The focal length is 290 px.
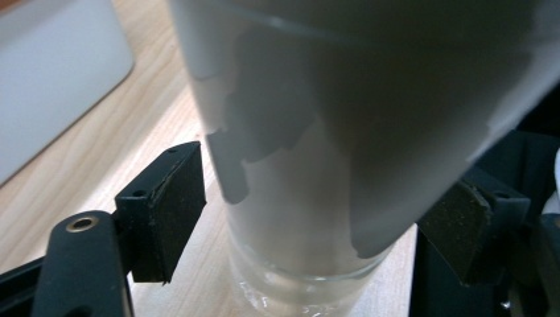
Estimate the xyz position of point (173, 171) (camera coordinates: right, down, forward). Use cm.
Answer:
(-3.1, 0.4, 8.2)

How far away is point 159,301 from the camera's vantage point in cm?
14.9

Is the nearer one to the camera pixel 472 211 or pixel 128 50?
pixel 472 211

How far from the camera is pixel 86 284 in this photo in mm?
49

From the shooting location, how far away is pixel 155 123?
8.59 inches

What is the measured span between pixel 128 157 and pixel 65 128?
58mm

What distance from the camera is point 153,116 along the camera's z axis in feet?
0.73

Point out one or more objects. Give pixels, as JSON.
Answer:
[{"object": "glass cup", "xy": [317, 198]}]

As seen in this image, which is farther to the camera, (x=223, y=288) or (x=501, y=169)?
(x=501, y=169)

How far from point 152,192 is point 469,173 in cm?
8.9

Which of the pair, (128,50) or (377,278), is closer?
(377,278)

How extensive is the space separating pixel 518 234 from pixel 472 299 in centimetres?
13.6

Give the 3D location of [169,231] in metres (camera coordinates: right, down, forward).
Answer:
(-0.031, 0.020, 0.079)

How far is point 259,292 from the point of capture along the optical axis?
0.469ft

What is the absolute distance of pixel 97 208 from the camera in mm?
177

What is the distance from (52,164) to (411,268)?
0.790 ft

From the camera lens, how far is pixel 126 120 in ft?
0.72

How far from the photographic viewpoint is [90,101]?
22.0cm
